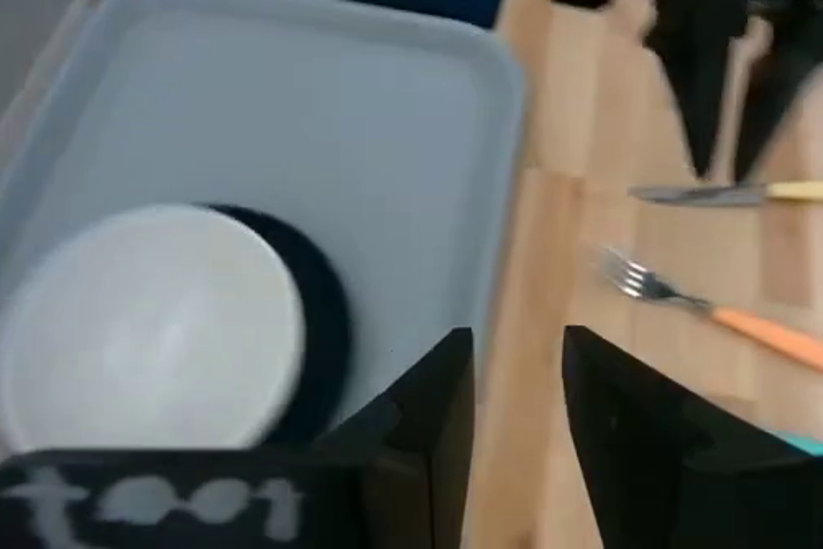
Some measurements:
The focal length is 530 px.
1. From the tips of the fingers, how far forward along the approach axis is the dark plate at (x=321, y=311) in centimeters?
21.3
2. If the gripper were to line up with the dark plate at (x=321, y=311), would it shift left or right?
left
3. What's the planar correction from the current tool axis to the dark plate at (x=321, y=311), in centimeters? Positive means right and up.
(-11.0, -9.4)
